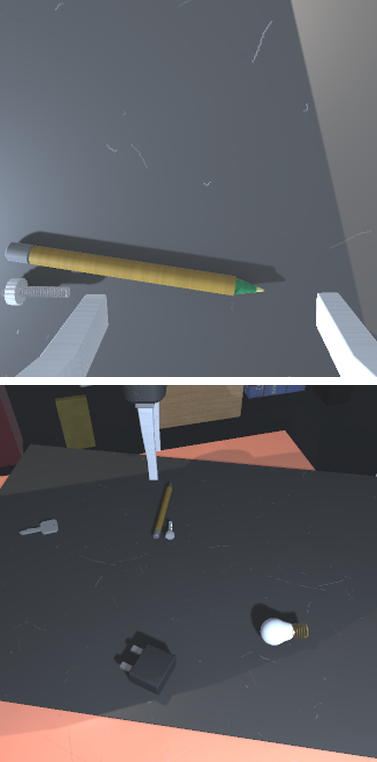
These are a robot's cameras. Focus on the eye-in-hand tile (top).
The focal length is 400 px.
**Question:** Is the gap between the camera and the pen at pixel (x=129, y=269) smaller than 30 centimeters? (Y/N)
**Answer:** Y

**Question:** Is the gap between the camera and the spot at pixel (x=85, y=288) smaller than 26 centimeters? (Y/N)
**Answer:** Y

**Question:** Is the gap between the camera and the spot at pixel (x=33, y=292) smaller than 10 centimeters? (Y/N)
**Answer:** N

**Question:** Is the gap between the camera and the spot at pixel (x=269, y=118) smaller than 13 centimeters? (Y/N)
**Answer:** N

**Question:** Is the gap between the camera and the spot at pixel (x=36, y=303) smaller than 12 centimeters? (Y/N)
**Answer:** N

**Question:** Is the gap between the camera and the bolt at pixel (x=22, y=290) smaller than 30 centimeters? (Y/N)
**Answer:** Y

